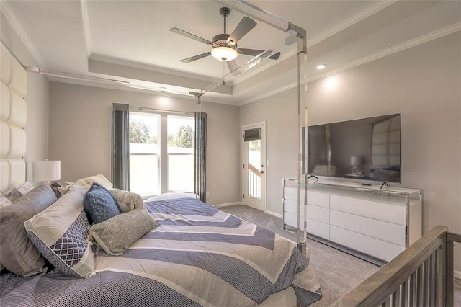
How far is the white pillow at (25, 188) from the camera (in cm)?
194.0
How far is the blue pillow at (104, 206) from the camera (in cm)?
172.4
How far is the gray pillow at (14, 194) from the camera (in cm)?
174.2
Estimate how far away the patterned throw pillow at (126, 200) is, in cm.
207.2
